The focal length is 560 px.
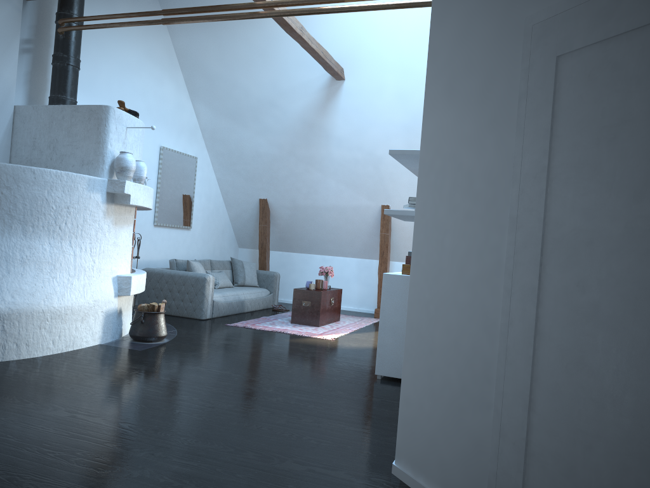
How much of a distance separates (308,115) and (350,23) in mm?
1589

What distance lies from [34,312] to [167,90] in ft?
15.8

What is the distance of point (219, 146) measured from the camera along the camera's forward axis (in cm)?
949

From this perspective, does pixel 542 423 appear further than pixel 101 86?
No

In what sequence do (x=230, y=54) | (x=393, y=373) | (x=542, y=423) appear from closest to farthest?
(x=542, y=423), (x=393, y=373), (x=230, y=54)

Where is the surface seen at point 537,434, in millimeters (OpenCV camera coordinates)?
(761, 680, 2012)

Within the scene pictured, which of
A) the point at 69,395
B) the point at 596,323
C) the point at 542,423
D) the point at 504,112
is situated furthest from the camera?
the point at 69,395

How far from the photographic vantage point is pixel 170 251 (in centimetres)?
887

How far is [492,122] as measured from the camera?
237 cm

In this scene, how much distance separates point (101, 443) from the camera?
2918 mm

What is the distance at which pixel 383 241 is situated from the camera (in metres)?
9.27

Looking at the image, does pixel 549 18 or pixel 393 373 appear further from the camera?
pixel 393 373

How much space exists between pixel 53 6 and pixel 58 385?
4.64 metres

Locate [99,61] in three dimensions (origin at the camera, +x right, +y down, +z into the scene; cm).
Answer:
(-286, -232, 715)

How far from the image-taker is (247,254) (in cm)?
1088

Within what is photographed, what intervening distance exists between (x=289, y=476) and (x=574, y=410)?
4.61 ft

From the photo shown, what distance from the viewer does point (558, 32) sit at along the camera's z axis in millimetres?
2060

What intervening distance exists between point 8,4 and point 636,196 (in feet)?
20.2

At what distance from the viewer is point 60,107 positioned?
563cm

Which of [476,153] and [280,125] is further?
[280,125]

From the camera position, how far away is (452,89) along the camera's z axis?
2635 mm

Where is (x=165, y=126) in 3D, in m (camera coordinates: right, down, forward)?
(-2.41, -1.78, 8.52)

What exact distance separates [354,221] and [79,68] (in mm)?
4922
